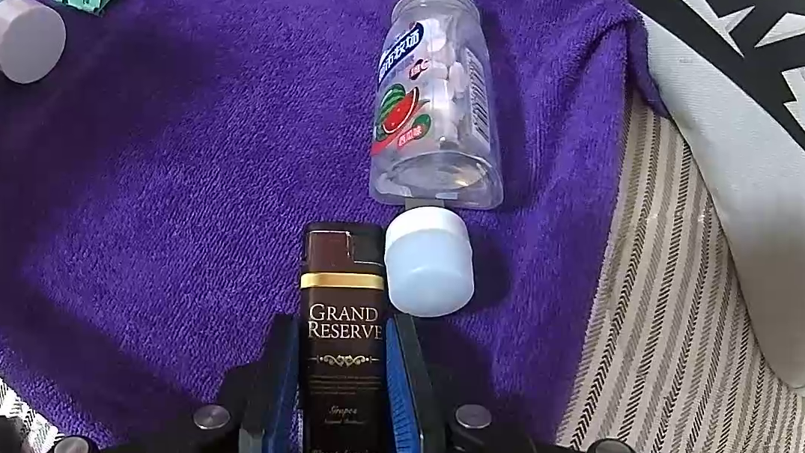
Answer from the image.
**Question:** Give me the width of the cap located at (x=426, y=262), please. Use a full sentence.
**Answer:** The physical width of the cap located at (x=426, y=262) comes out to 23mm.

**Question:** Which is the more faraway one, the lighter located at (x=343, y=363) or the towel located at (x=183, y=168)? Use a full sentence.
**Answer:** Of the lighter located at (x=343, y=363) and the towel located at (x=183, y=168), the more remote from the camera is the towel.

